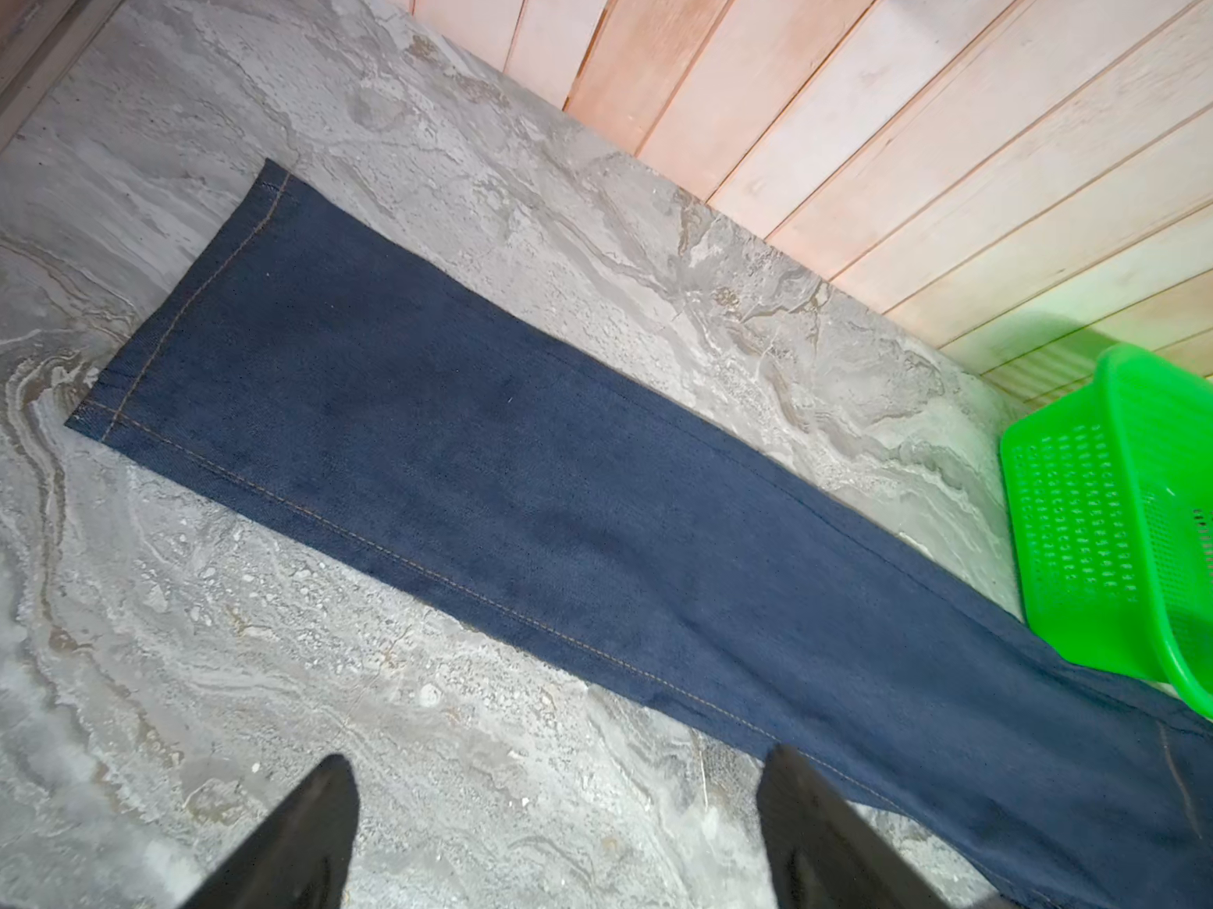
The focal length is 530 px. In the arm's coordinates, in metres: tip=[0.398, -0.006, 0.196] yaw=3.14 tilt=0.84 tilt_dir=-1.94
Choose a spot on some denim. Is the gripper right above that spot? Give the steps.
Denim: at (325, 388)
Going straight down, the gripper lands at: (411, 704)
Offset right in the image ~ -0.056 m
Offset up in the image ~ 0.146 m
Image right, in the arm's axes = (cos(yaw), sin(yaw)) = (cos(3.14), sin(3.14)) = (-1.000, 0.002)
Image up, in the arm's axes = (-sin(yaw), cos(yaw)) = (-0.002, -1.000)
Move = offset right * image right + offset up * image up = -0.056 * (-1.000, 0.002) + 0.146 * (-0.002, -1.000) = (0.056, -0.146) m
Target = tip + move = (0.398, -0.006) + (0.056, -0.146) = (0.454, -0.152) m
Length of the move = sqrt(0.056**2 + (-0.146)**2) = 0.156 m
Lined up (within 0.02 m)? 0.156 >= 0.02, so no
